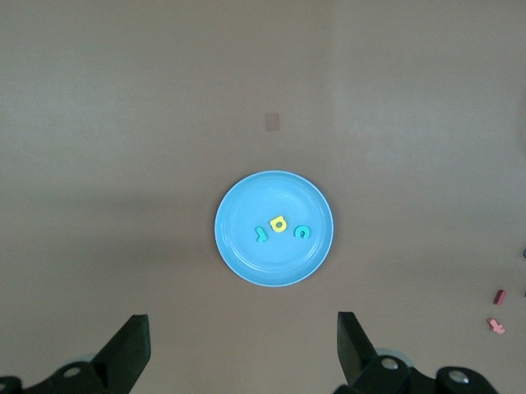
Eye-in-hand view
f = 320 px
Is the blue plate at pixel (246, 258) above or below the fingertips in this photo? Above.
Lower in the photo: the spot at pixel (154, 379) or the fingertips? The spot at pixel (154, 379).
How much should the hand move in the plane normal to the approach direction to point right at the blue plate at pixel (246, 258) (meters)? 0.023 m left / 0.074 m down.
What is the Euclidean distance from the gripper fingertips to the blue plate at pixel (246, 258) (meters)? 0.394 m.
